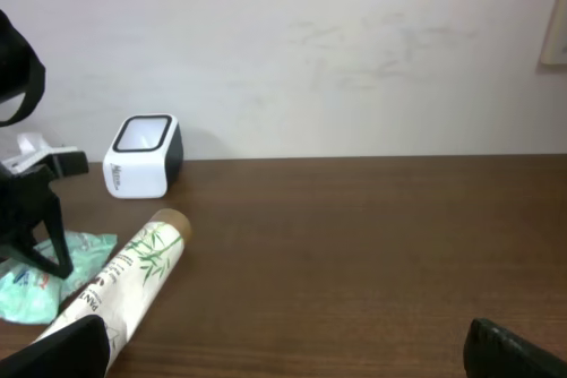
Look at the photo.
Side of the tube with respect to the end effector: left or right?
left
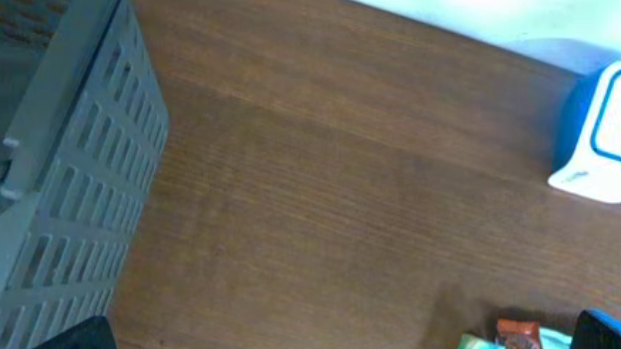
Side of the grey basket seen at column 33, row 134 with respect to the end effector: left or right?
left
